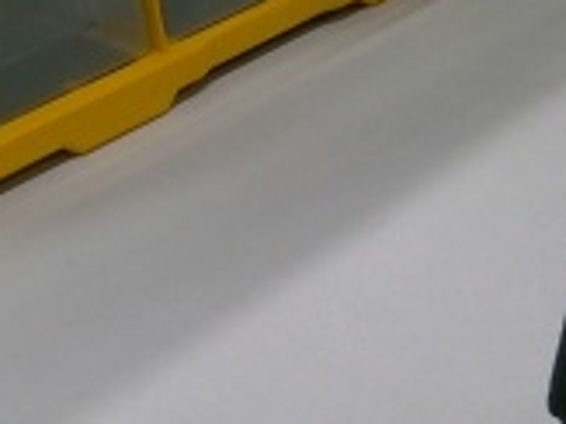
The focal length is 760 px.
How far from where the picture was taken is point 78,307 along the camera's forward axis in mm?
247

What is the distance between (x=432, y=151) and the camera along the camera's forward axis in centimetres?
30.8

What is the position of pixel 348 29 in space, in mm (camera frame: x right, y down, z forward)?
(32, -95, 417)

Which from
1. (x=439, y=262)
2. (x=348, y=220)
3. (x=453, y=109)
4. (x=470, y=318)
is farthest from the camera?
(x=453, y=109)

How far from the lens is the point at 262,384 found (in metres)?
0.213

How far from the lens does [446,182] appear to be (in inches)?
11.36

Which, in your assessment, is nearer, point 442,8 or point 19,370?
point 19,370

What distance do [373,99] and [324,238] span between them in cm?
10.3

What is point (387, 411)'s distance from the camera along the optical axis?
202 millimetres

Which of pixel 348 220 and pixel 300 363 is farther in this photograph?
pixel 348 220

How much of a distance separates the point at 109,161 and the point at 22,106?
46 mm

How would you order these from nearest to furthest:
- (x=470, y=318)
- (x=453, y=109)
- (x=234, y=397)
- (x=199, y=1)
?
(x=234, y=397)
(x=470, y=318)
(x=453, y=109)
(x=199, y=1)

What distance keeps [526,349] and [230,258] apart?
9.6 centimetres

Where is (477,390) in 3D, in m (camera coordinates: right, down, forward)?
(0.049, 0.047, 0.206)

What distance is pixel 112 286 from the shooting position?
25.5 cm

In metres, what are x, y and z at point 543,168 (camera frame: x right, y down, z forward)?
(0.089, -0.014, 0.289)

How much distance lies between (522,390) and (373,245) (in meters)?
0.073

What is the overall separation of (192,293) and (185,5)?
17.2 centimetres

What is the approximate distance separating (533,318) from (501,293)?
12mm

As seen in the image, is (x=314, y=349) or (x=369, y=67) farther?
(x=369, y=67)

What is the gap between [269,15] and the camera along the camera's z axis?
1.288ft

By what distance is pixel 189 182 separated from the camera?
307 mm

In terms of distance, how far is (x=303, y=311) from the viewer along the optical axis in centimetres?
23.7
